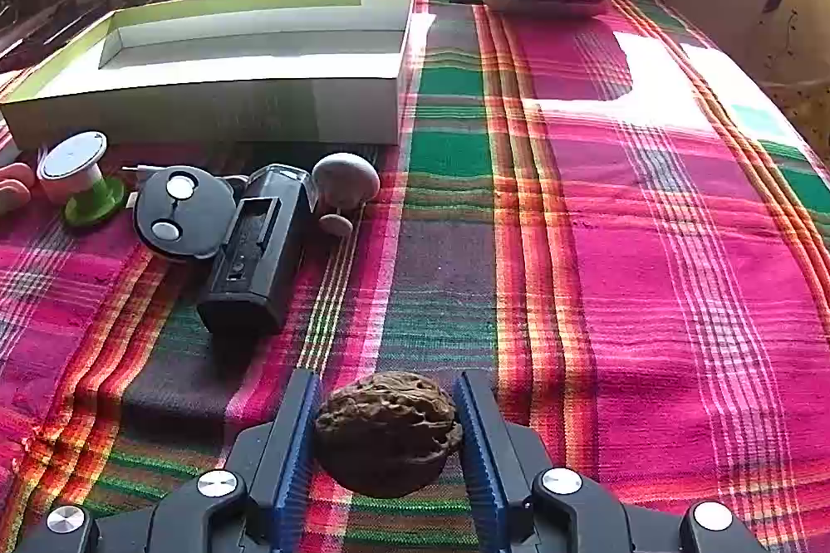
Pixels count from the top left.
Input: Treated as a south-up map, would the brown wrinkled walnut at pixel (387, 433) lie to the south of the pink clip? Return JSON.
Output: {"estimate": "no"}
Input: Where would the pink clip land, top or bottom, once the image is given a quarter-turn clockwise? Return JSON.
Output: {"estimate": "top"}
Input: In the camera image, the brown wrinkled walnut is present on which side of the pink clip: left or right? Return JSON.
Output: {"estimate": "right"}
Input: If the camera fired its flash, would the pink clip catch more of that light than the brown wrinkled walnut? Return JSON.
Output: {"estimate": "no"}
